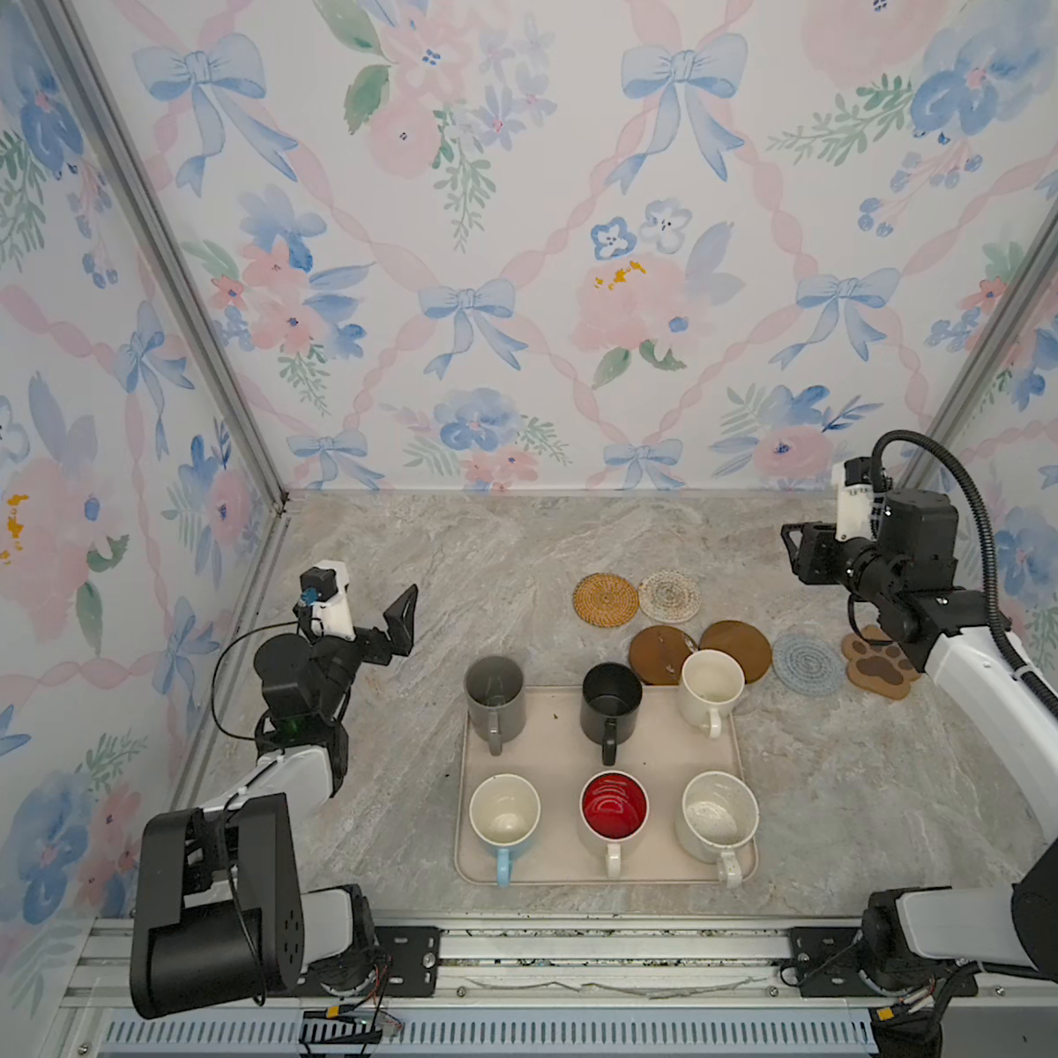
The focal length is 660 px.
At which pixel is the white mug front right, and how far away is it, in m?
(718, 811), 0.852 m
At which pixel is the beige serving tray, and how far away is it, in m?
(666, 751), 0.925 m
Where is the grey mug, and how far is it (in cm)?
(495, 684), 87.8 cm
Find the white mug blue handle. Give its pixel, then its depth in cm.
(504, 811), 84.7 cm
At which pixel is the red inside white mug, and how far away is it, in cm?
(614, 804), 85.3 cm
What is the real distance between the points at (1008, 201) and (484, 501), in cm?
88.6
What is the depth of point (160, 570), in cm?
90.1
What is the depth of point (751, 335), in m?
1.022
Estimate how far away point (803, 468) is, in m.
1.224
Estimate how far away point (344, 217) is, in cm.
88.5
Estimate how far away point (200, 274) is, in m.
0.935
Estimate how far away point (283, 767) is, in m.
0.586
